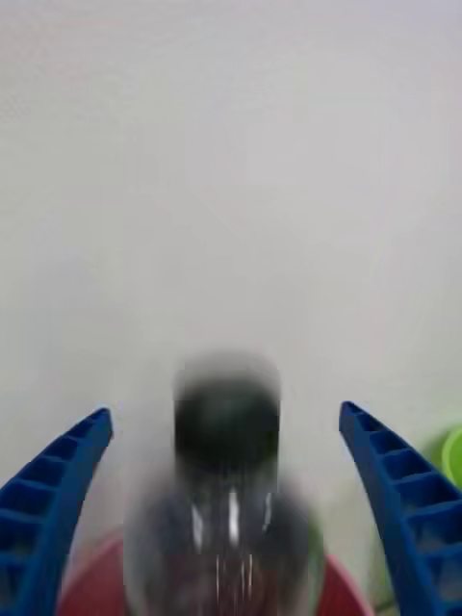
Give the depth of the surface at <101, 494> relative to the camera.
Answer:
Roughly 0.219 meters.
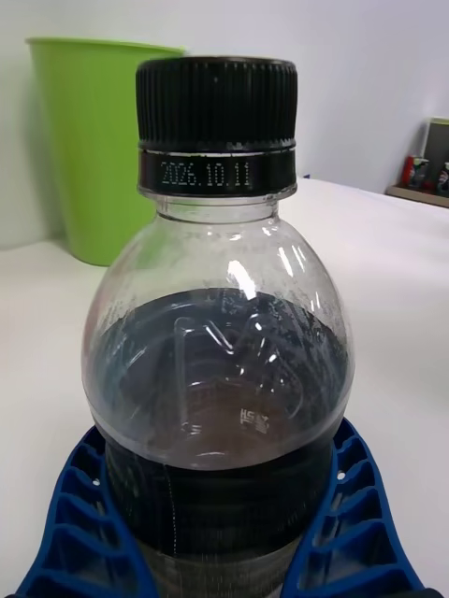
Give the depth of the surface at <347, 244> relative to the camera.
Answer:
Roughly 0.540 meters.
